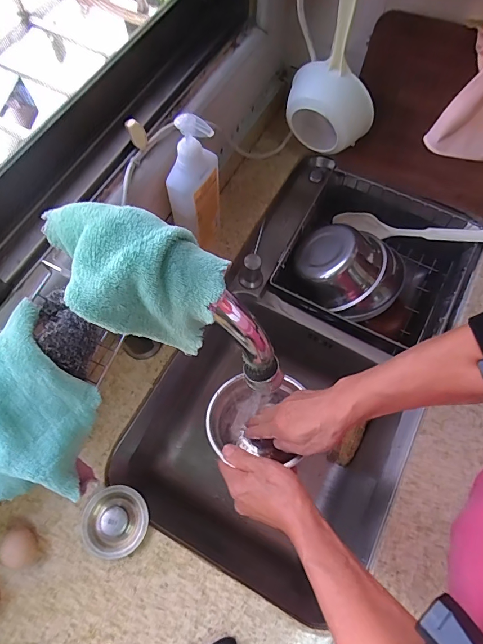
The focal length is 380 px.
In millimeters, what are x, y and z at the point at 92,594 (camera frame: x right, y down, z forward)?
(-186, 339, 467)

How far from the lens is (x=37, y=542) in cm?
48.1

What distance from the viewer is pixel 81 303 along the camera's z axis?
0.22 meters

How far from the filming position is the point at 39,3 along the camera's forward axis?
76.6 cm

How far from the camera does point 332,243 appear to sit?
0.69 meters

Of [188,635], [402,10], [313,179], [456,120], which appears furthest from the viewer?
[313,179]

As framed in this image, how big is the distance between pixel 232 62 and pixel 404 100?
28.4cm

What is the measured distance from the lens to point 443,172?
646mm

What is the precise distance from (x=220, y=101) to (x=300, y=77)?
0.13 metres

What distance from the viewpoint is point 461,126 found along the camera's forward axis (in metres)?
0.51

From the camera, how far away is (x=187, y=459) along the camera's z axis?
2.415 ft

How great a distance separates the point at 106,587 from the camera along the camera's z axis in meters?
0.47

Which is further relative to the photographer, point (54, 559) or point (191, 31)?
point (191, 31)

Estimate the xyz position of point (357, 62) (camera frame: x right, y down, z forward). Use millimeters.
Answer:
(212, -476, 690)

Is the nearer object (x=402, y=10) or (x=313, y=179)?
(x=402, y=10)

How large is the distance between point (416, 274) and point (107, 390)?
0.68 metres

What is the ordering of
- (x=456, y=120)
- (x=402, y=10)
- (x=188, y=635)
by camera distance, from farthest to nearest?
(x=402, y=10) → (x=456, y=120) → (x=188, y=635)

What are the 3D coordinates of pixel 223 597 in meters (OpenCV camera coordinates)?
(-0.023, 0.344, 0.469)

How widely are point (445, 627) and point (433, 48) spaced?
702 millimetres

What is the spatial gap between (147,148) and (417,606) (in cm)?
67.2

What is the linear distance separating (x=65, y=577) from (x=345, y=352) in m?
0.51

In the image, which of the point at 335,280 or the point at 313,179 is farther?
the point at 313,179

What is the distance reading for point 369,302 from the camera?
2.276 feet
